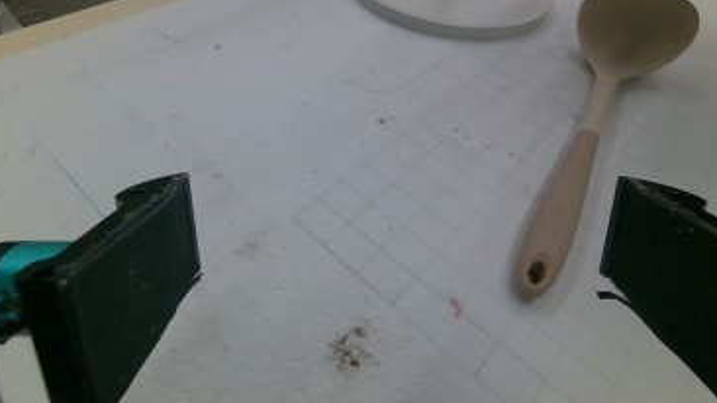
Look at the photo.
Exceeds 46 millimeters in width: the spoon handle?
No
